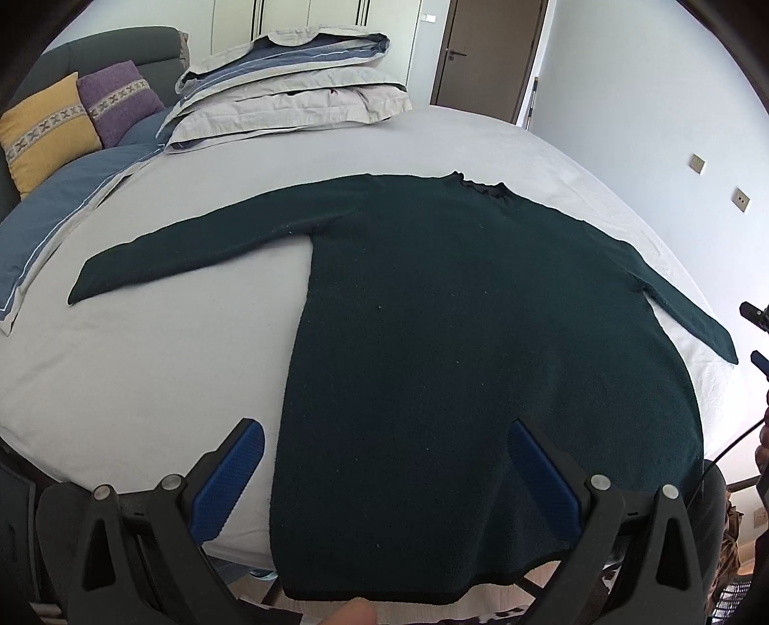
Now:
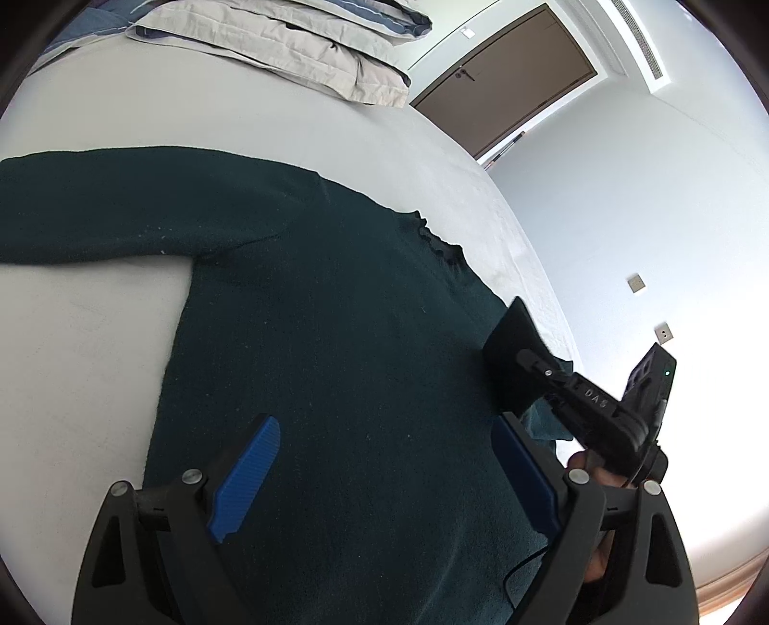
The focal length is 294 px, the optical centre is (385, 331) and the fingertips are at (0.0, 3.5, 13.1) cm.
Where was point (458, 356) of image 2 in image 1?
[523, 249]
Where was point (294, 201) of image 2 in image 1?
[358, 193]
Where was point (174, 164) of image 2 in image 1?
[269, 198]
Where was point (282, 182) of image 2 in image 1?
[345, 186]
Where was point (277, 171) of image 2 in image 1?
[339, 182]
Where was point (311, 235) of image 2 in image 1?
[378, 204]
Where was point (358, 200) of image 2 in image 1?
[406, 179]
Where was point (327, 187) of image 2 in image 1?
[379, 179]
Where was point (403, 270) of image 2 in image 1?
[455, 206]
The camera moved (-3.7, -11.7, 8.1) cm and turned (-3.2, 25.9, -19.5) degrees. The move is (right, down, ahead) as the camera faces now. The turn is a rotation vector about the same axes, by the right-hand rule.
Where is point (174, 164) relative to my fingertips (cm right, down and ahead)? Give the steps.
Match in image 1: (269, 198)
Lens distortion: too large to triangulate
Depth ≈ 15.8 cm
Right of the camera ≈ -16.6 cm
Down from the camera ≈ -13.2 cm
Offset = (right, down, depth) - fingertips = (-16.6, -13.2, 15.8) - (0.0, 3.5, 13.1) = (-16.6, -16.7, 2.7) cm
If I closed now, would that point be between the fingertips? no
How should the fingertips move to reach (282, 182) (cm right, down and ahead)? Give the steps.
Match in image 1: (345, 186)
Lens distortion: large, but it has little effect on this depth
With the camera's turn undone = (345, 186) rotated by (3.2, -25.9, 19.5) degrees = (258, 112)
Shift in y = 112 - 182 = -70 px
Pixels from centre = 112 - 331 = -219 px
Depth = (focal length × move down - pixels from centre × move ahead) / shift = (294 × (-11.7) - (-219) × 8.1) / (-70) = (-3439.8 - (-1773.9)) / (-70) = -1665.9 / (-70) = 23.8 cm
Right of the camera ≈ -9.7 cm
Down from the camera ≈ -14.0 cm
Offset = (right, down, depth) - fingertips = (-9.7, -14.0, 23.8) - (0.0, 3.5, 13.1) = (-9.7, -17.5, 10.7) cm
If I closed now, would that point be between the fingertips? no
